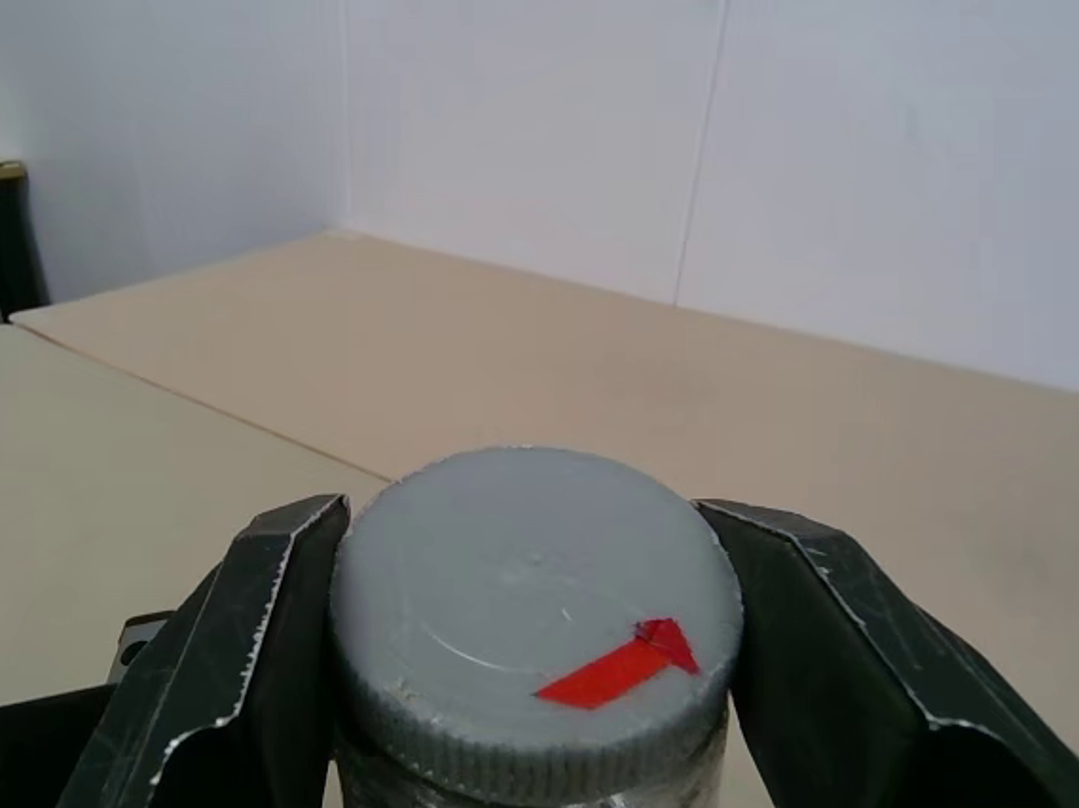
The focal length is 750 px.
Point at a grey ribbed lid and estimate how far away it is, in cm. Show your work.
Location: (501, 568)
Endpoints: (334, 625), (740, 625)
Apparent size = 740 − 334 = 406 px
Actual size ≈ 4.2 cm
Depth = focal length × actual size / apparent size = 750 × 4.2 / 406 = 7.8 cm
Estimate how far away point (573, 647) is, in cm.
7.3
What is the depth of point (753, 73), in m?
0.621
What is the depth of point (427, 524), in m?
0.086
